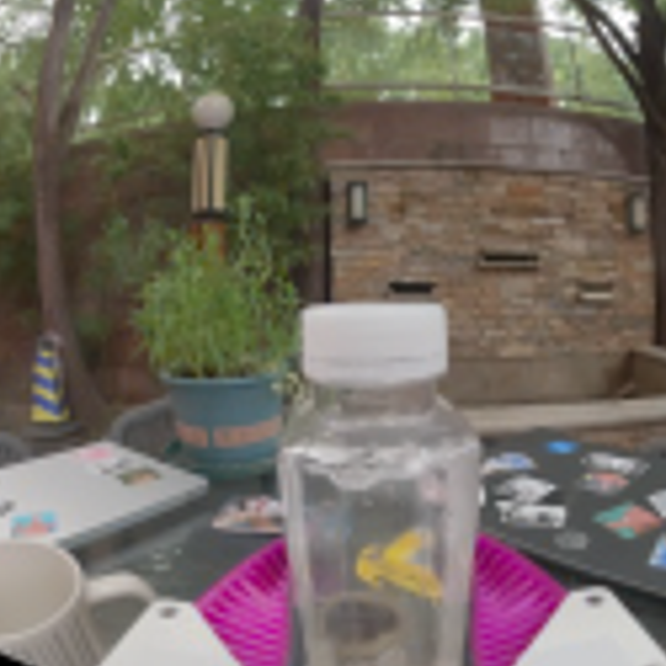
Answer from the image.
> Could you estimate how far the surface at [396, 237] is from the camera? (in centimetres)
Maybe 321.5 centimetres.
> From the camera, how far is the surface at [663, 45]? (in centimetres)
Somewhere near 254.6 centimetres.
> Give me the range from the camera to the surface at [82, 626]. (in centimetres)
Maybe 13.7 centimetres.
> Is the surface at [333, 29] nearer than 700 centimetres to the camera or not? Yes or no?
yes
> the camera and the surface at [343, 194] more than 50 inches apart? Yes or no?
yes
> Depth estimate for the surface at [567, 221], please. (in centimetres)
The camera is 311.3 centimetres from the surface at [567, 221].
